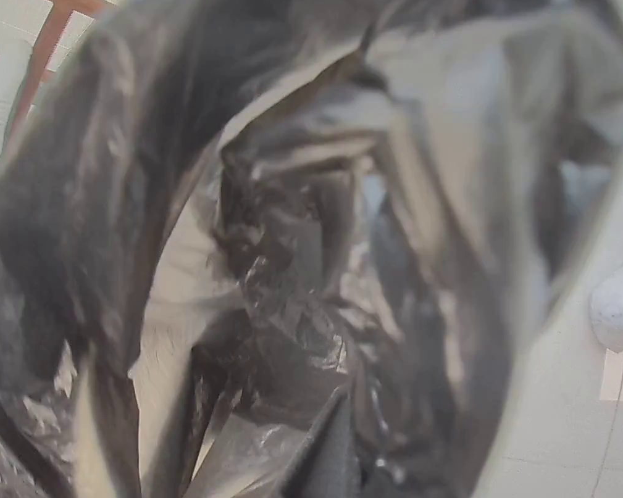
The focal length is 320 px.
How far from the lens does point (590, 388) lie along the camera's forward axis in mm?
263

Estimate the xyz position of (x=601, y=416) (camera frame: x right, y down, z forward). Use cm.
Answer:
(32.1, 20.6, 25.1)

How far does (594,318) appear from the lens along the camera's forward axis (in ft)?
0.846

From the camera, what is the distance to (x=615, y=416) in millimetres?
240

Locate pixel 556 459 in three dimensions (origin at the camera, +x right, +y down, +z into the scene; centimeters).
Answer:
(28.2, 26.8, 27.7)

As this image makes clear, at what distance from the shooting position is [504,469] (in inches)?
12.43

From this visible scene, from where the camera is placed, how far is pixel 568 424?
27.4 cm

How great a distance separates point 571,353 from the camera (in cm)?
28.1

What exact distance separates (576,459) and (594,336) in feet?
0.525

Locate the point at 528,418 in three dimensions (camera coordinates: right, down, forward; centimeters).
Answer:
(25.1, 21.2, 30.5)

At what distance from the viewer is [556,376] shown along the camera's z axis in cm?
28.9

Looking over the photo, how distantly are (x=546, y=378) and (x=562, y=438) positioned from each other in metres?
0.083

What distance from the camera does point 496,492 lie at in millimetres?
317

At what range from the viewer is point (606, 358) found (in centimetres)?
25.6
